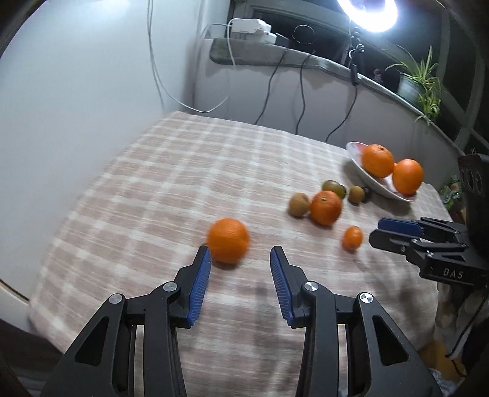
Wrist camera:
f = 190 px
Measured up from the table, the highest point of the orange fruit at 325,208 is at 3.3 centimetres.
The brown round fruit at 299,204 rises 2.0 centimetres from the table.
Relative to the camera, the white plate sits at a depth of 29.1 centimetres.
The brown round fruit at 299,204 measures 2.3 centimetres across.
